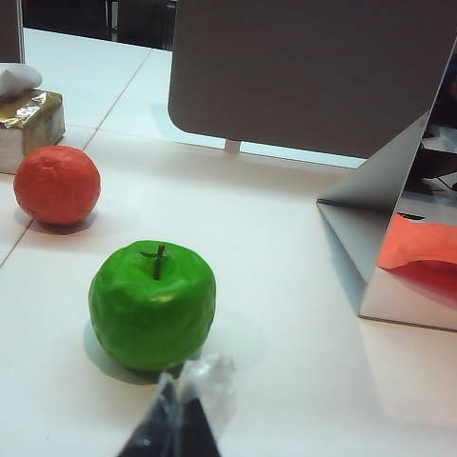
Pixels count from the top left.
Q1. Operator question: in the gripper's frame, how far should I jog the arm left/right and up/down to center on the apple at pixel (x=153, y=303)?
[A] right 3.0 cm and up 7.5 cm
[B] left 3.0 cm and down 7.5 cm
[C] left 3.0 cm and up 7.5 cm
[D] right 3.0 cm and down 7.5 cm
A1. B

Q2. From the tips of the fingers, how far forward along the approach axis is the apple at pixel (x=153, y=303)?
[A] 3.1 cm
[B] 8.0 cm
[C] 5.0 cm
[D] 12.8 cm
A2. D

